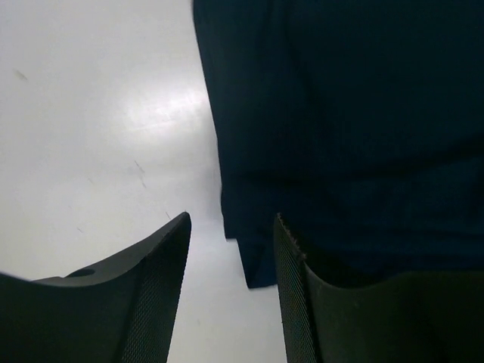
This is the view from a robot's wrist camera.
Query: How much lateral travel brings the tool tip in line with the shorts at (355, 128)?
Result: Right by 8.1 cm
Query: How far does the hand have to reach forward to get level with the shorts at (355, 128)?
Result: 7.1 cm
